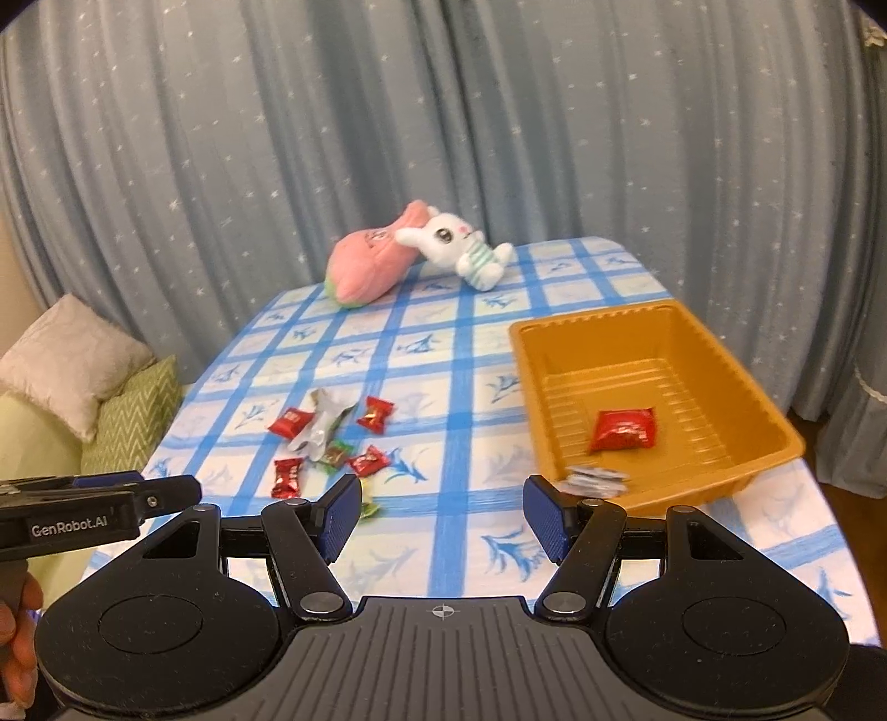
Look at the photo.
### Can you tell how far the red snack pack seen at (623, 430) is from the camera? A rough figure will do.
~0.34 m

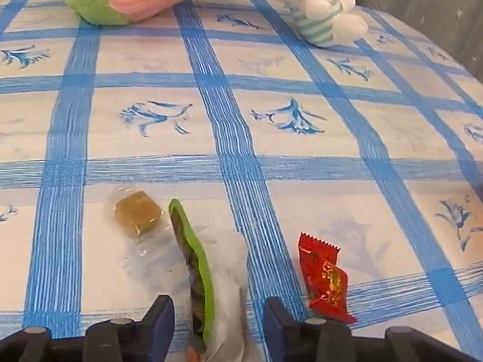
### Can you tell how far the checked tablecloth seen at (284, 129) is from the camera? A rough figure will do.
~0.30 m

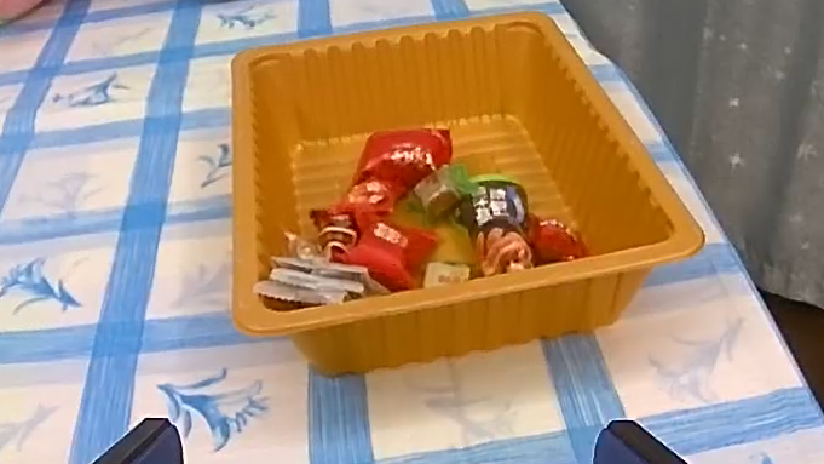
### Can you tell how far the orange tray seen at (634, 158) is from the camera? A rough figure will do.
~0.45 m

